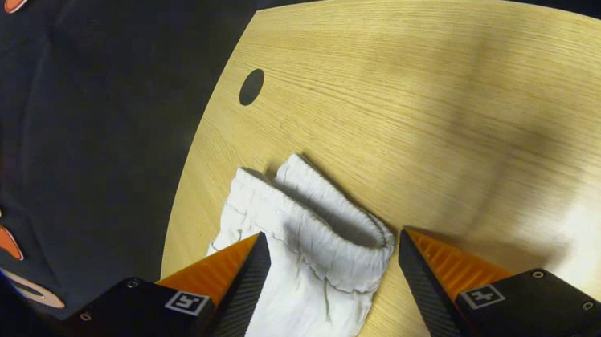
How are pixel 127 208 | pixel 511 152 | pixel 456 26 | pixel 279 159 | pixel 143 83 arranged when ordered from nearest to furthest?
pixel 511 152 < pixel 456 26 < pixel 279 159 < pixel 143 83 < pixel 127 208

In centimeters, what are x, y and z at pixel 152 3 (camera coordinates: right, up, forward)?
(-23.6, 26.2, 26.2)

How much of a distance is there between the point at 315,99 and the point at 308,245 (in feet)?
0.465

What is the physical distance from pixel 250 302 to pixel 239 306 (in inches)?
0.61

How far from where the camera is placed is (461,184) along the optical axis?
0.399 ft

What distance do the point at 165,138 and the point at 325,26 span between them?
0.342 meters

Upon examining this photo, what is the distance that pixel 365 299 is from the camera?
0.139 m

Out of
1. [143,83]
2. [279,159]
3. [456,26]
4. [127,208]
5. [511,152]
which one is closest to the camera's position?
[511,152]

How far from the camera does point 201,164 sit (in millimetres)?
394

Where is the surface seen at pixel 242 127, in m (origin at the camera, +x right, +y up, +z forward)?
(-0.074, 0.056, 0.314)

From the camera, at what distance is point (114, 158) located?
1.162ft

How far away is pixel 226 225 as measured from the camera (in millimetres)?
232

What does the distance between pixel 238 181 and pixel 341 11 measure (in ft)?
0.728

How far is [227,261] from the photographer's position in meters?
0.118

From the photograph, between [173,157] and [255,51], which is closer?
[255,51]

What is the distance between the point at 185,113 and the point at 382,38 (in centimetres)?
36.6

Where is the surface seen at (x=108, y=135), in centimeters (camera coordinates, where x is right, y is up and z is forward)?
(-31.2, 4.3, 32.8)

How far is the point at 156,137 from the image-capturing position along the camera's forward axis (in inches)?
15.73

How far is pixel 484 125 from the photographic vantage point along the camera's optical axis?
11.5 cm

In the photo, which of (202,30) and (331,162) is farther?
(202,30)

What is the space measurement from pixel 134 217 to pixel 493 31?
1.957ft

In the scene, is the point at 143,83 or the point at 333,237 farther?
the point at 143,83

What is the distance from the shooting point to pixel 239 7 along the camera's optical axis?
14.57 inches
